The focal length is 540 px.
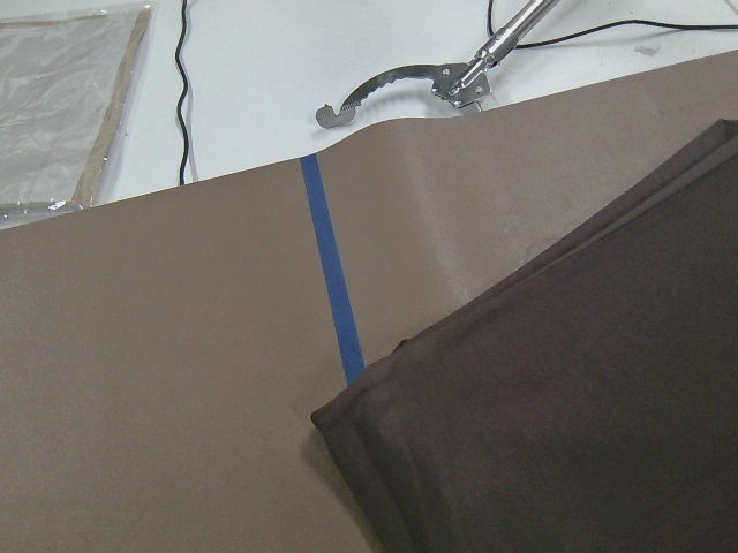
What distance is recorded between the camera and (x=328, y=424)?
23.6 cm

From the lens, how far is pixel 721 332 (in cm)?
24.1

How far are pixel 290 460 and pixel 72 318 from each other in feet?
0.470

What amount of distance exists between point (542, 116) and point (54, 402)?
303 millimetres

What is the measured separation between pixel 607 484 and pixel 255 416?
15.2cm

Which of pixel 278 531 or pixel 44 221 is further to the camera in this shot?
pixel 44 221

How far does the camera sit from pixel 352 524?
220 millimetres

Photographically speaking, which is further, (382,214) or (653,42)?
(653,42)

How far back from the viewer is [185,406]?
252 millimetres

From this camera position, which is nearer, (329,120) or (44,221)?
(44,221)

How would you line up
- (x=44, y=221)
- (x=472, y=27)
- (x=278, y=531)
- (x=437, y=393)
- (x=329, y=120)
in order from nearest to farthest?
(x=278, y=531) < (x=437, y=393) < (x=44, y=221) < (x=329, y=120) < (x=472, y=27)

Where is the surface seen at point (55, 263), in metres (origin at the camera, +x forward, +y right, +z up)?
(0.301, -0.176, 0.009)

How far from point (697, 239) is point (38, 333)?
33.9 cm

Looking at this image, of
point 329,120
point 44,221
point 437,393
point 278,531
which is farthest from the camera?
point 329,120

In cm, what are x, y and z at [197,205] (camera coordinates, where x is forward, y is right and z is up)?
(31.0, -9.9, 4.3)

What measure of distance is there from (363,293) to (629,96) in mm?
198

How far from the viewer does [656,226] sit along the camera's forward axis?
27.1cm

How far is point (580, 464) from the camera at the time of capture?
221 millimetres

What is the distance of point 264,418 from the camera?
24.5cm

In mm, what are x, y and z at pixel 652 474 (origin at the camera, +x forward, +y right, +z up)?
(216, 114, -79)

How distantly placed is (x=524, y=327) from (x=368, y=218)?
0.101m

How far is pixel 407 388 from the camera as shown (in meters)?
0.244

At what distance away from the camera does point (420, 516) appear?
21.5 centimetres
